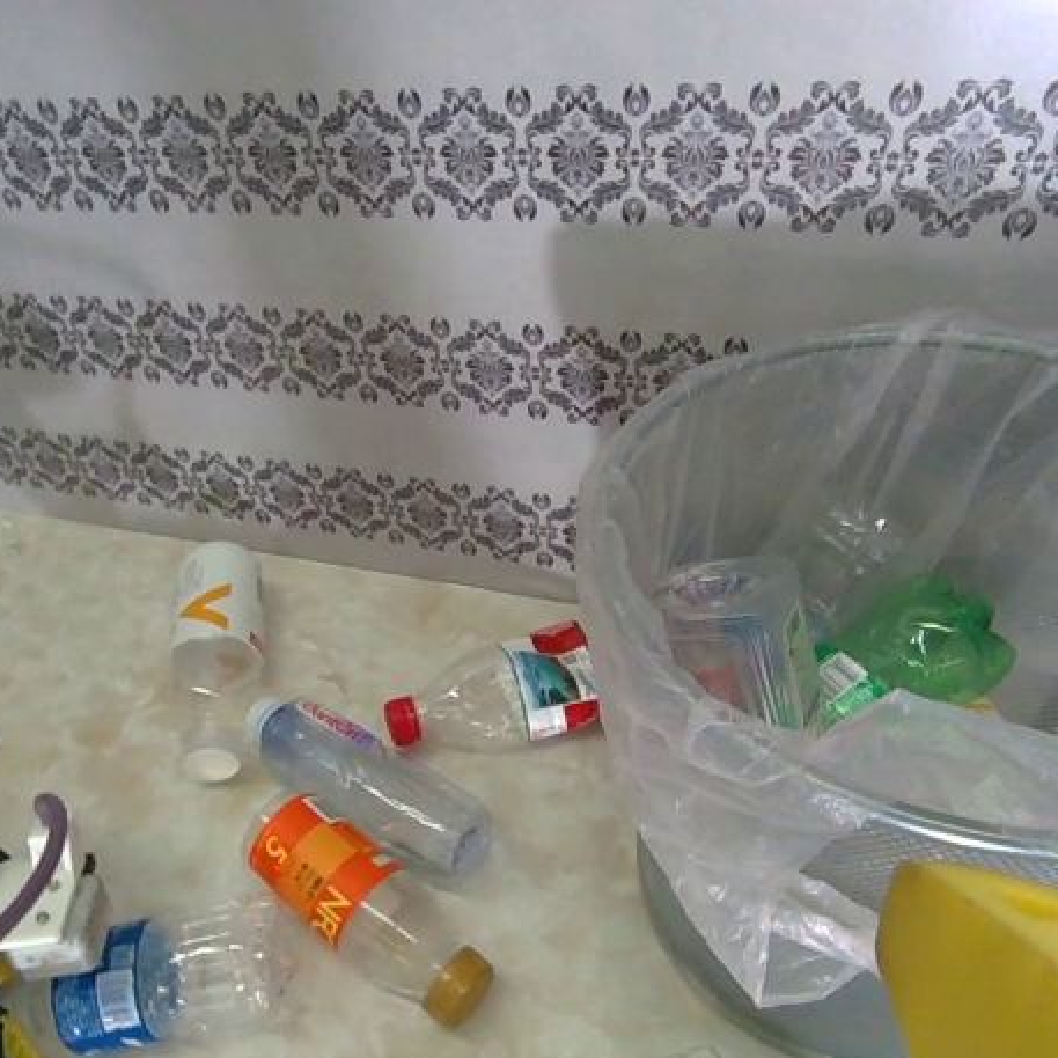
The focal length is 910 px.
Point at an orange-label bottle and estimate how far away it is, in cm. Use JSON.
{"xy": [322, 867], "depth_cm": 50.9}
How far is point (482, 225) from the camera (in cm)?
51.3
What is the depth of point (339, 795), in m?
0.564
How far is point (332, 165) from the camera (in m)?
0.518
